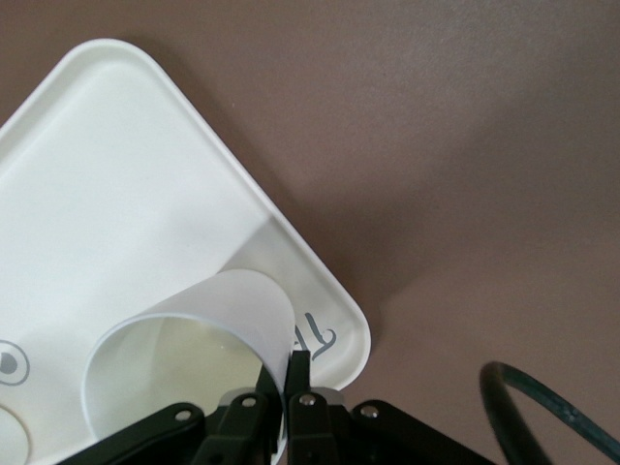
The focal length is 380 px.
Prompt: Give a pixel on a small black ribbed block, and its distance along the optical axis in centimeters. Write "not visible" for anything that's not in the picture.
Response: not visible

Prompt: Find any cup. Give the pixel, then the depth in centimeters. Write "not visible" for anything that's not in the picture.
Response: [195, 359], 18.8 centimeters

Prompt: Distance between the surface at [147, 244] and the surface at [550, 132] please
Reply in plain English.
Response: The surface at [147, 244] and the surface at [550, 132] sit about 21.7 centimeters from each other.

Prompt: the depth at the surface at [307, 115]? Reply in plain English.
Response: In camera coordinates, the surface at [307, 115] has a depth of 19.0 centimeters.

